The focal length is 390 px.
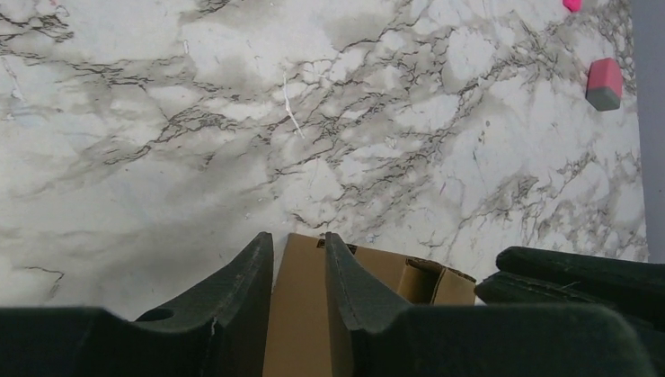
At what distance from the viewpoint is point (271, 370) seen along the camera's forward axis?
0.21 metres

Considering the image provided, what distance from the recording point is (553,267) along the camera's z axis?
0.413 feet

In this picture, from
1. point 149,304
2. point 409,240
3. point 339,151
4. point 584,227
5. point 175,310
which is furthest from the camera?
point 584,227

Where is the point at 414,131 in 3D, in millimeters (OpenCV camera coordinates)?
(60, -42, 290)

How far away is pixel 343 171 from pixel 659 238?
609mm

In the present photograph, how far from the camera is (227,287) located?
91mm

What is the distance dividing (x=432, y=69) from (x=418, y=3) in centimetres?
5.0

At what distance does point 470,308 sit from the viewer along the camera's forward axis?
35 mm

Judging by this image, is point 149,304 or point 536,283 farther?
point 149,304

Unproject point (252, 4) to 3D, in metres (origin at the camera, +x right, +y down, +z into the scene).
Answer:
(-0.044, -0.102, 0.213)

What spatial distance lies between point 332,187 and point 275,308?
3.17 inches

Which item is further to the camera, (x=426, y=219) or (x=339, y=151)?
(x=426, y=219)

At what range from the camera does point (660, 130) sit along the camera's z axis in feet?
1.88

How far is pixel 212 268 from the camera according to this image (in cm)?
20.0

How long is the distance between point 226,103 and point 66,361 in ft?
0.61

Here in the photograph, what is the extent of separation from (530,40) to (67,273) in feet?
1.39

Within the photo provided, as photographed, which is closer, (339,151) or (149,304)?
(149,304)

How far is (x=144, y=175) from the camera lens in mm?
181

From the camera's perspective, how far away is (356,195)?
258 millimetres

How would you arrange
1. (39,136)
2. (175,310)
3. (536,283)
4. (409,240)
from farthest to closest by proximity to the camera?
(409,240) > (39,136) > (536,283) > (175,310)

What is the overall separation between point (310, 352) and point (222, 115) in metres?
0.13

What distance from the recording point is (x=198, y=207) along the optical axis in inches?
7.71

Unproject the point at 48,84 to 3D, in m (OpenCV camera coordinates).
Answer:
(-0.119, -0.044, 0.158)
